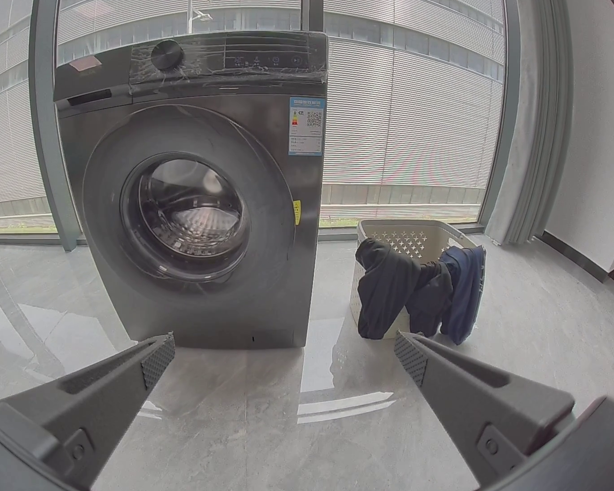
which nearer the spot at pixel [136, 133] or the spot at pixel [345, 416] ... spot at pixel [136, 133]
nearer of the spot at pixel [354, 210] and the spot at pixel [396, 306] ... spot at pixel [396, 306]
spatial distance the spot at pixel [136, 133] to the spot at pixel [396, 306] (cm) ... 75
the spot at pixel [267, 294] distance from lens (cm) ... 59
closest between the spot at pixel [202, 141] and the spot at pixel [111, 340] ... spot at pixel [202, 141]
